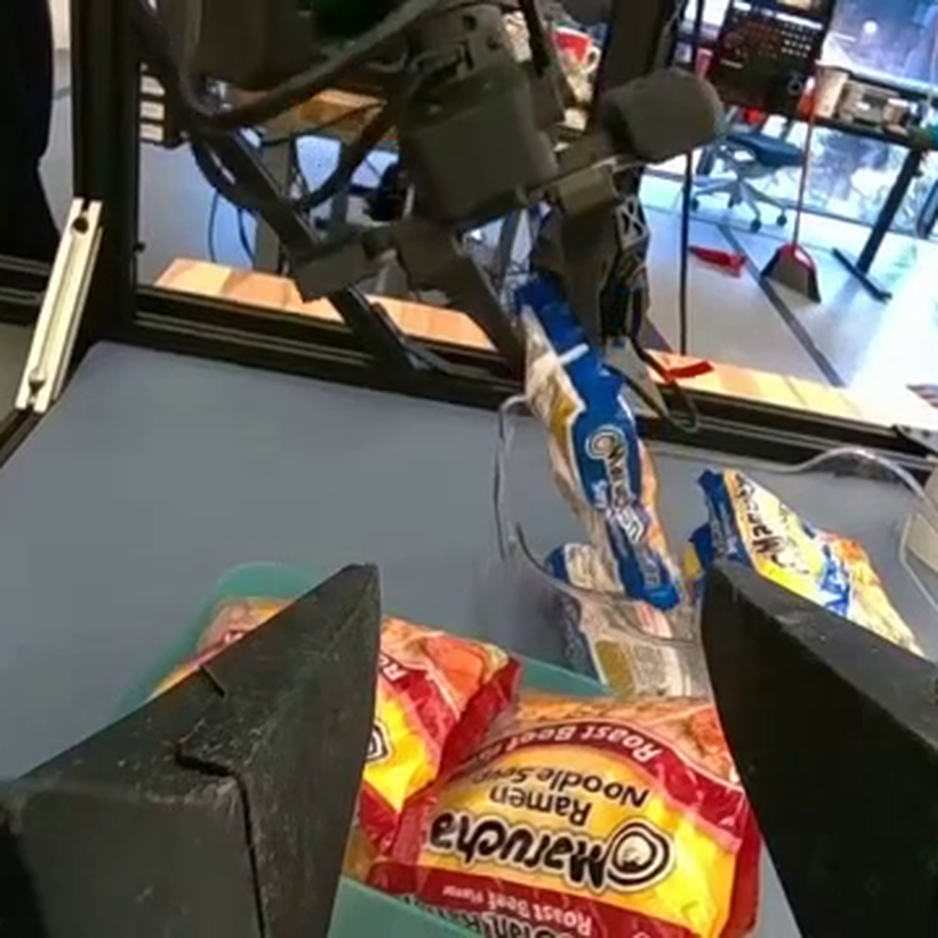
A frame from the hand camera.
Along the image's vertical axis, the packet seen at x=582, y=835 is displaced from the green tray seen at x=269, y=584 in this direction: down.
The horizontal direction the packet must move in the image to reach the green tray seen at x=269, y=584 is left.
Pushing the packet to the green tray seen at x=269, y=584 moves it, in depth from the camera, farther
